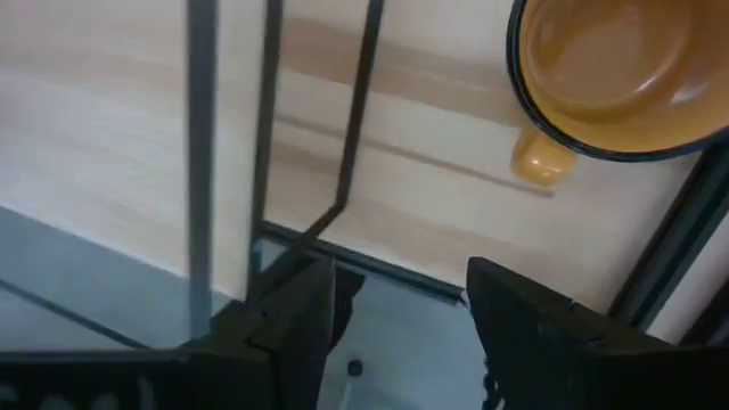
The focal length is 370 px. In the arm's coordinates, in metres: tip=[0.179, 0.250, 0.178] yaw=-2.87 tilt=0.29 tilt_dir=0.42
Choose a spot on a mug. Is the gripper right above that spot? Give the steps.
Mug: at (619, 62)
Where the gripper would land: (453, 136)
Offset right in the image ≈ 0.098 m
Offset up in the image ≈ 0.054 m
Image right, in the arm's axes = (cos(yaw), sin(yaw)) = (cos(-2.87), sin(-2.87)) = (-0.963, -0.268)
Image up, in the arm's axes = (-sin(yaw), cos(yaw)) = (0.268, -0.963)
Move = offset right × image right + offset up × image up = 0.098 × (-0.963, -0.268) + 0.054 × (0.268, -0.963) = (-0.080, -0.078) m
Target = tip + move = (0.179, 0.250) + (-0.080, -0.078) = (0.099, 0.172) m
Length of the move = √((-0.080)² + (-0.078)²) = 0.112 m
Lined up (within 0.02 m)? 0.112 ≥ 0.02, so no
